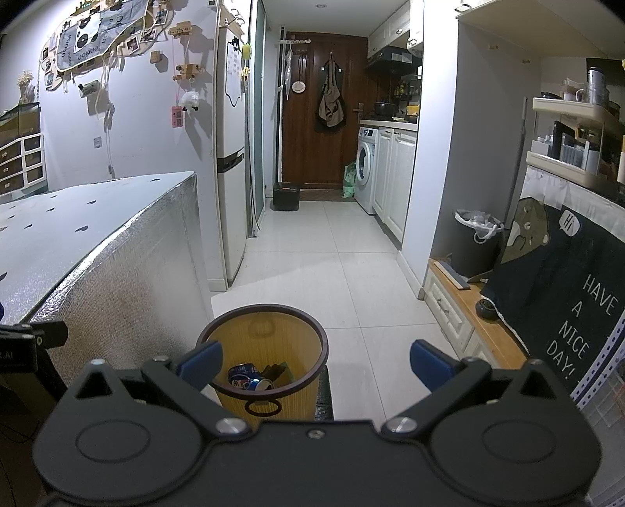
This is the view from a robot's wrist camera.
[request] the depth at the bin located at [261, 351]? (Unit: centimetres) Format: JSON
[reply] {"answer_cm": 65.0}
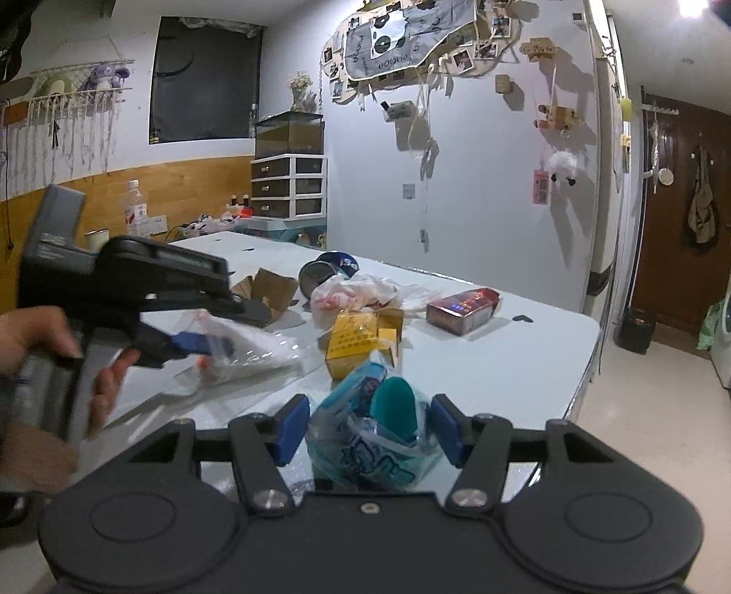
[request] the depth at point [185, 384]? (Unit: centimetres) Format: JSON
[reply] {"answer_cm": 26.6}
